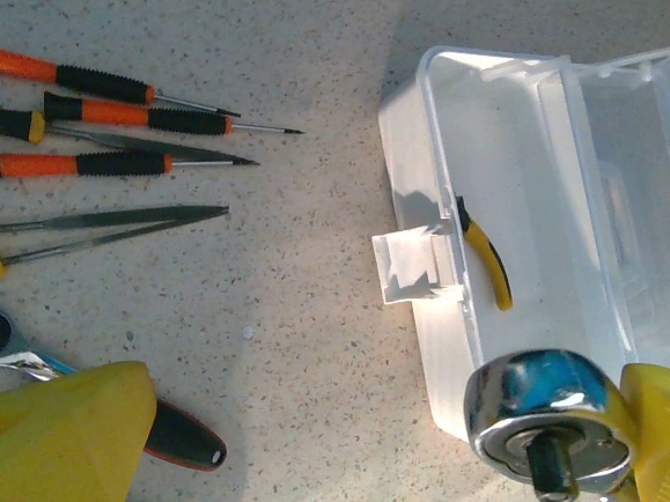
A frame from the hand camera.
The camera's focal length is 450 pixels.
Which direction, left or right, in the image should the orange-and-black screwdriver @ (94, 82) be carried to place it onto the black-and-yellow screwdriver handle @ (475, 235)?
Right
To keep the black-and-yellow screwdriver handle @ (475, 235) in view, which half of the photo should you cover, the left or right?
Left
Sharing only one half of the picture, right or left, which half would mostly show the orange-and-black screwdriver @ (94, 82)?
Left
